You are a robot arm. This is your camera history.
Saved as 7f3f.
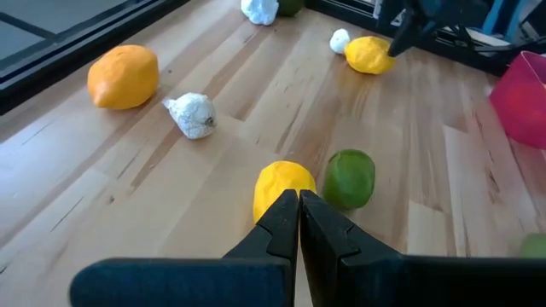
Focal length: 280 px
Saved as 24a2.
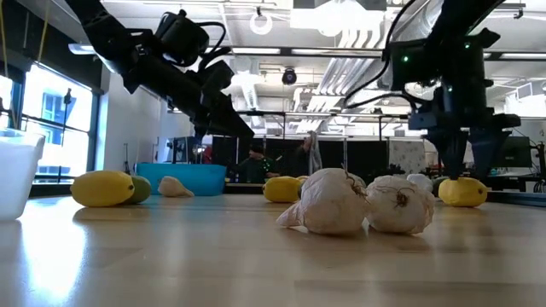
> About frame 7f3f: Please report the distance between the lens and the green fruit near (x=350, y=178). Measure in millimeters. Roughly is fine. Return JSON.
{"result_mm": 219}
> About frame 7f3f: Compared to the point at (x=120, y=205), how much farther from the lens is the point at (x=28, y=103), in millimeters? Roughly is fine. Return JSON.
{"result_mm": 42}
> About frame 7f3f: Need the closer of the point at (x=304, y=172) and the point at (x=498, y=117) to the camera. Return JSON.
{"result": "point at (x=304, y=172)"}
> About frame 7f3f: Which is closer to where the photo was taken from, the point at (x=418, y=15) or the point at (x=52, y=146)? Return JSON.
{"result": "point at (x=52, y=146)"}
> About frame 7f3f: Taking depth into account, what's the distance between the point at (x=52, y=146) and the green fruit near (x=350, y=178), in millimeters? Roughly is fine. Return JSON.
{"result_mm": 245}
